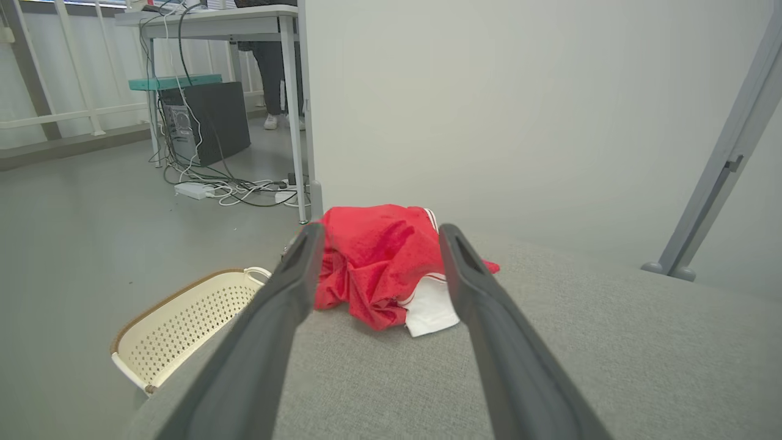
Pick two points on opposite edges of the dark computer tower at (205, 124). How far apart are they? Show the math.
True span ≈ 48.1 cm
Edge pixels: (168, 130), (246, 118)
Apparent span = √((246 − 168)² + (130 − 118)²) = 79 px
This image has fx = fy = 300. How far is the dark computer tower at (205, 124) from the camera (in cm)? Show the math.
Depth = focal length × true span / apparent span = 300 × 48.1 / 79 = 182.7 cm
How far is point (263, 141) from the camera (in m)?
2.313
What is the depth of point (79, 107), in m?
2.020
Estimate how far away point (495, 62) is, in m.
0.654
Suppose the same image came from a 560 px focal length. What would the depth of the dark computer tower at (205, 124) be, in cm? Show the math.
Depth = focal length × true span / apparent span = 560 × 48.1 / 79 = 341.0 cm
